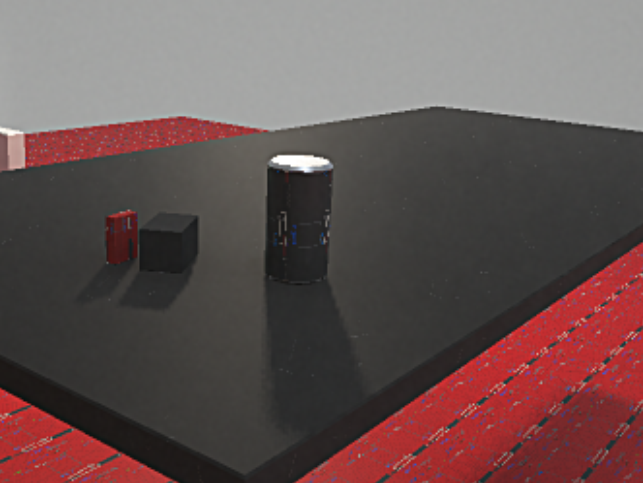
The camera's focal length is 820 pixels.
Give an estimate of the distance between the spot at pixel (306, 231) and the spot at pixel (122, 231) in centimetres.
Approximately 20.1cm.

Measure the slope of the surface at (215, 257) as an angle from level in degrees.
Approximately 0 deg.

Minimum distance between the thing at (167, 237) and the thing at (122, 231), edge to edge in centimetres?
Approximately 1.6cm.

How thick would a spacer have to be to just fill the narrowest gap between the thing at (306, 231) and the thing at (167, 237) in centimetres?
Approximately 8.3cm.

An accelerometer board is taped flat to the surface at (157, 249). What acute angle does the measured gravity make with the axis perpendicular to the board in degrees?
Approximately 90 deg.

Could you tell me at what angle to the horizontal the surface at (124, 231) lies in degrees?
Approximately 90 deg.

